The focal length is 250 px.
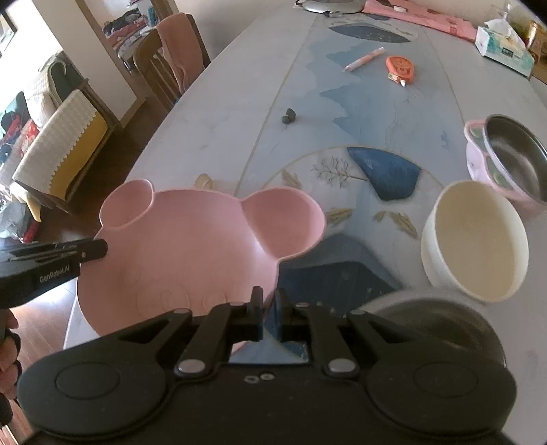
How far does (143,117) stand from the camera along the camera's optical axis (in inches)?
67.46

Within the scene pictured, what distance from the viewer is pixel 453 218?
18.4 cm

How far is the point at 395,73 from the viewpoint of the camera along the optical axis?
1.028 feet

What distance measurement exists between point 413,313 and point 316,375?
0.144 m

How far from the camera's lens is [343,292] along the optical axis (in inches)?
8.67

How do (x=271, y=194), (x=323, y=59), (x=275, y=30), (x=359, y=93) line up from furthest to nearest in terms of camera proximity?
1. (x=275, y=30)
2. (x=323, y=59)
3. (x=359, y=93)
4. (x=271, y=194)

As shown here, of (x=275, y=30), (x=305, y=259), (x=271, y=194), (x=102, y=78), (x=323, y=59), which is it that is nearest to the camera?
(x=271, y=194)

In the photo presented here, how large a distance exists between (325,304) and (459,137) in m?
0.291

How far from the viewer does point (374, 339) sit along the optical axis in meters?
0.067

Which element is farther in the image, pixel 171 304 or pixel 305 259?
pixel 305 259

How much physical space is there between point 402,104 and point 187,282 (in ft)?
1.186

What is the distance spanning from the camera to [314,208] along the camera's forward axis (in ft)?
0.596

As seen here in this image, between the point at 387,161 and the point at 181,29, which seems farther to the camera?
the point at 181,29

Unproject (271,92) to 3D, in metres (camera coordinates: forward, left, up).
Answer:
(0.354, -0.004, 0.219)

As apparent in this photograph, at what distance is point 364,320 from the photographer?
0.266ft

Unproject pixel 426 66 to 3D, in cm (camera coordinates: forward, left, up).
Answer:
(33.3, -29.8, 31.6)

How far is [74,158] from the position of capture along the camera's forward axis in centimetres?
127.5

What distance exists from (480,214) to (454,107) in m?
0.224

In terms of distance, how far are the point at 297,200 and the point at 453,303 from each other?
0.468 feet

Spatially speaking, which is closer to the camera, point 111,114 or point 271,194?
point 271,194

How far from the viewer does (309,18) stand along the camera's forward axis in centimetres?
48.1

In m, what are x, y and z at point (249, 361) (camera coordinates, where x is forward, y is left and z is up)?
(0.211, 0.018, -0.116)

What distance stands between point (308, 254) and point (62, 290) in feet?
5.849
